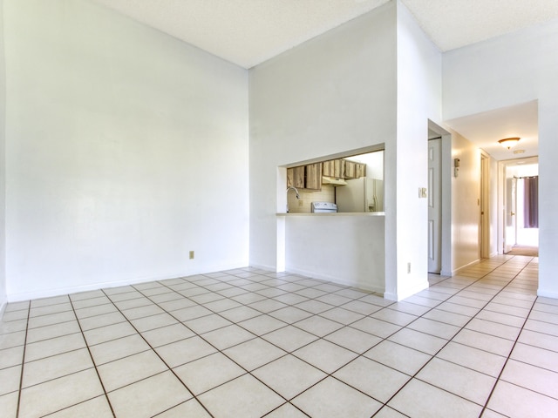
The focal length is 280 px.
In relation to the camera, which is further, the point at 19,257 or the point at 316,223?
the point at 316,223

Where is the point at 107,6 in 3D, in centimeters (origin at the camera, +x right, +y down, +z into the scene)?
(-196, -232, 320)

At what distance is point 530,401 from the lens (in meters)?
1.31

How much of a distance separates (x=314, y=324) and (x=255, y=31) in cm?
347

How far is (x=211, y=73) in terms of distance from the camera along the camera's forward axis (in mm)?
4160

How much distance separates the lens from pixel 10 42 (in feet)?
8.82

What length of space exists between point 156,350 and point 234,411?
80cm

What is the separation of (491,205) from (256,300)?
18.8 ft

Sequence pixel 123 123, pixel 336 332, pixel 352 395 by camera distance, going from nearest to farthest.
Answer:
pixel 352 395, pixel 336 332, pixel 123 123

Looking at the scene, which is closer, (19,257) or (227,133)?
(19,257)

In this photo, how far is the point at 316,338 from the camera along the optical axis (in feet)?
6.44

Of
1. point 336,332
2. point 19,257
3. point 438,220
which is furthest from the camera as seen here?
point 438,220

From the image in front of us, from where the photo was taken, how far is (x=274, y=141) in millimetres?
4195

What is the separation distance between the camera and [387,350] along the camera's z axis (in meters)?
1.79

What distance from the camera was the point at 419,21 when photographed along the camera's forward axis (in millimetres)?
3109

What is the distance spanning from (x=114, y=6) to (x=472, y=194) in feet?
19.1

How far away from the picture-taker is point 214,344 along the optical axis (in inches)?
73.7

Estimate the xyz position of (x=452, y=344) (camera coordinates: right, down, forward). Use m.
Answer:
(1.16, 0.91, 1.88)

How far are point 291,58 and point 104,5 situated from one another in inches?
90.5

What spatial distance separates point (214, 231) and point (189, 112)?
1.72 meters

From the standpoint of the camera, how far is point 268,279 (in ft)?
12.2

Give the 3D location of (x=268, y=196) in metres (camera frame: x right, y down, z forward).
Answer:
(-0.17, -0.19, 4.28)

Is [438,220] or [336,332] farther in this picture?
[438,220]
